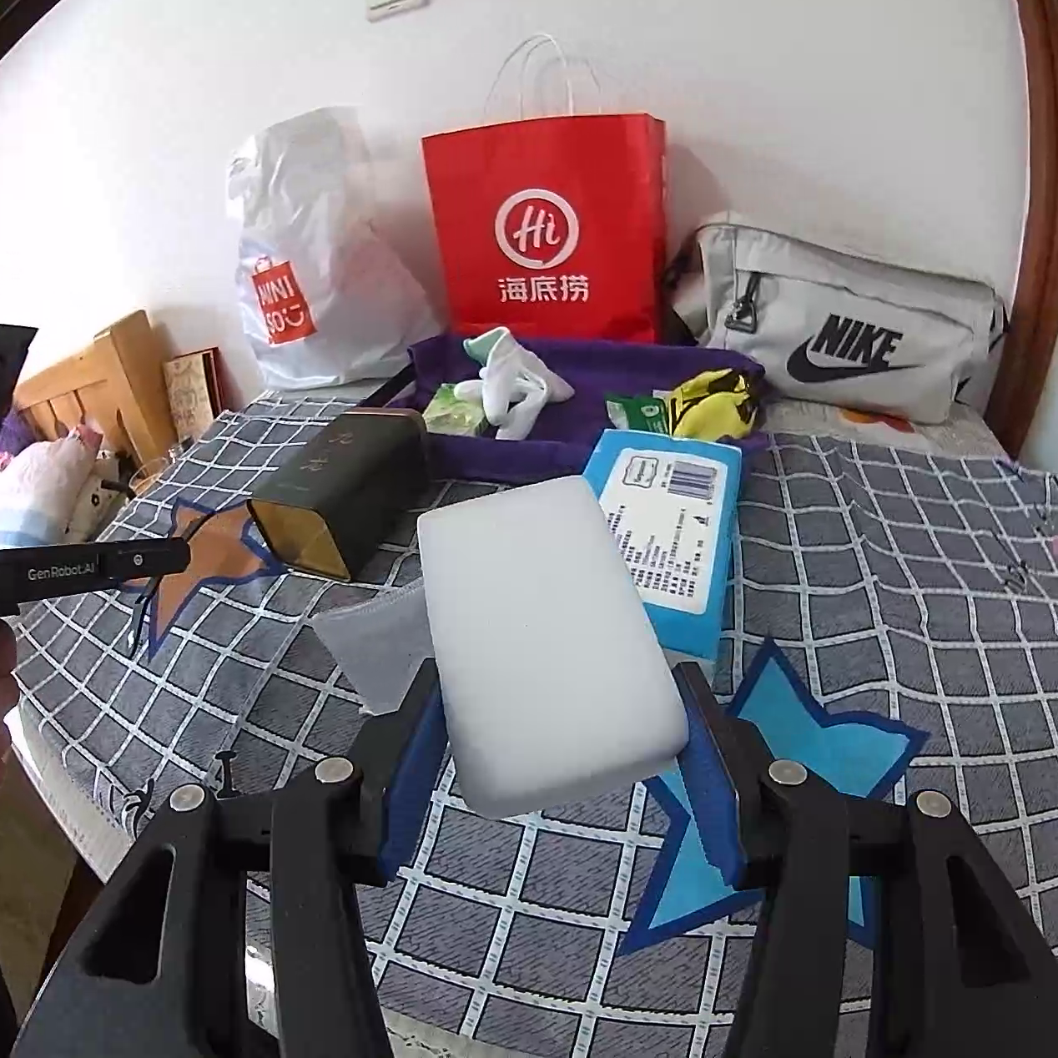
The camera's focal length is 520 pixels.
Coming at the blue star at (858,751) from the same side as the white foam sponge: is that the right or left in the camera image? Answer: left
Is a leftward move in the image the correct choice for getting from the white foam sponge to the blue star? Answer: no
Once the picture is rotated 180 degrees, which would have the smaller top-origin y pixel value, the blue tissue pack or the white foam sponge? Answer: the white foam sponge
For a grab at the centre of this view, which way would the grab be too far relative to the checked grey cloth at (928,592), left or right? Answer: left
